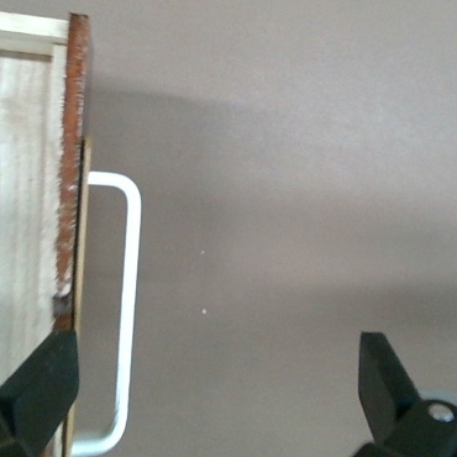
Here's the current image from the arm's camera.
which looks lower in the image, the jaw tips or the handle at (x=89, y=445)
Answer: the handle at (x=89, y=445)
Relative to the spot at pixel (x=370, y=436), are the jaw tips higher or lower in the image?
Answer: higher
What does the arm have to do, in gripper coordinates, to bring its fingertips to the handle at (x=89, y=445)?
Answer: 81 millimeters to the left, 101 millimeters down, 99 millimeters forward
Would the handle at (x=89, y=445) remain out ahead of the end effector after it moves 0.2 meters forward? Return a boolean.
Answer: false
